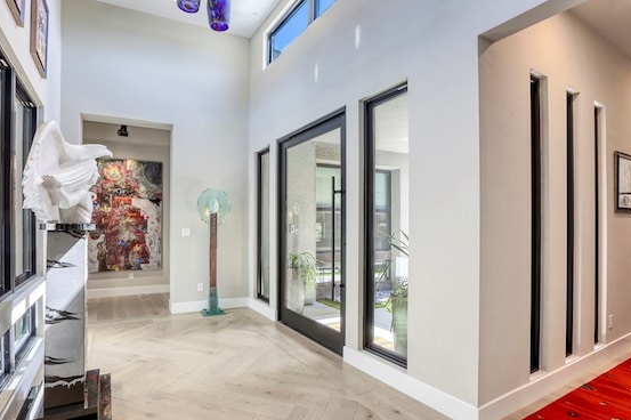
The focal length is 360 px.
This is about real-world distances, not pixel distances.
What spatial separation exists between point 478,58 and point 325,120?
1.83 metres

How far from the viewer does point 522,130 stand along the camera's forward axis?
8.34 ft

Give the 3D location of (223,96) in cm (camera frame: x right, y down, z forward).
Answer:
(-143, -175, 560)

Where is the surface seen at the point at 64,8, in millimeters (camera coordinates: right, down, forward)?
(-3232, -2588, 4644)

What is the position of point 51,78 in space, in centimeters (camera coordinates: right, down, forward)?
(-283, -141, 386)

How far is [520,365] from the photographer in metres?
2.50

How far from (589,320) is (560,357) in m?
0.60

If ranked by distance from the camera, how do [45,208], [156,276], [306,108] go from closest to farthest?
1. [45,208]
2. [306,108]
3. [156,276]

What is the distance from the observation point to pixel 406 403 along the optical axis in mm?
2550

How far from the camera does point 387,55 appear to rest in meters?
2.96

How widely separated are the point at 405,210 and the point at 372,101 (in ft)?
3.41

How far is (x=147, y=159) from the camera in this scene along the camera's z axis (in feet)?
21.1

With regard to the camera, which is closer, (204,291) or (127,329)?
(127,329)

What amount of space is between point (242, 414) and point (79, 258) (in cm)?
146

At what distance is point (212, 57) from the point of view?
218 inches

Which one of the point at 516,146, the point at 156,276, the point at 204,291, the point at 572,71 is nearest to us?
the point at 516,146

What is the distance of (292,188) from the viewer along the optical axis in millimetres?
4585

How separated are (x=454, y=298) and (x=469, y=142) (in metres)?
1.00

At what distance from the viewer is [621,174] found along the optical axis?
11.8 feet

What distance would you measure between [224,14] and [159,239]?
453 centimetres

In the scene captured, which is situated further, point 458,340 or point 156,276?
point 156,276

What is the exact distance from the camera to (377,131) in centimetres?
324

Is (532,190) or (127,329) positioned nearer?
(532,190)
